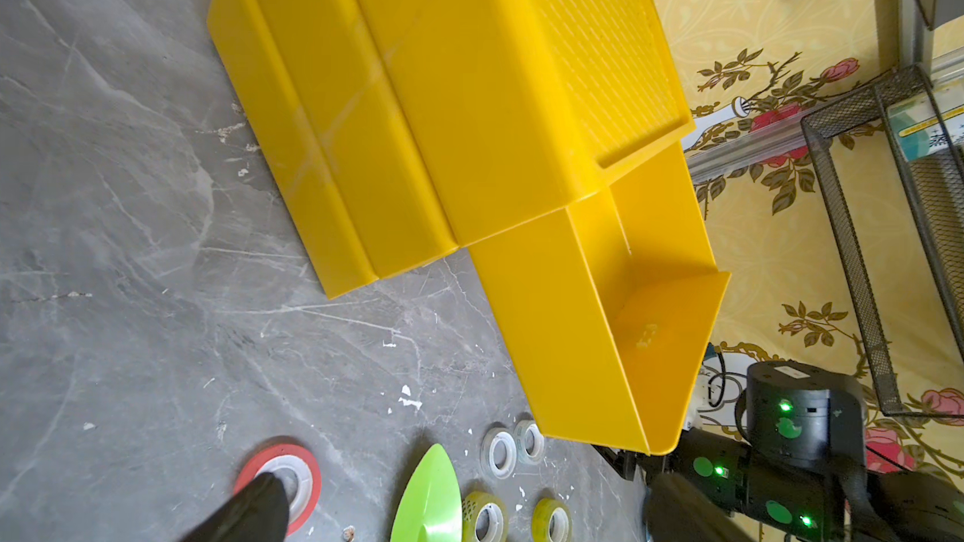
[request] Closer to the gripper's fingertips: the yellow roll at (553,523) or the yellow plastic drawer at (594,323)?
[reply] the yellow plastic drawer
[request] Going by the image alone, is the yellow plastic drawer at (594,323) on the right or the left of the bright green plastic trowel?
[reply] right
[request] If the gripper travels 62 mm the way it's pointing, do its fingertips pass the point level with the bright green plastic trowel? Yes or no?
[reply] no
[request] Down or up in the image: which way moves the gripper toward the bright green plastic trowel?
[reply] down
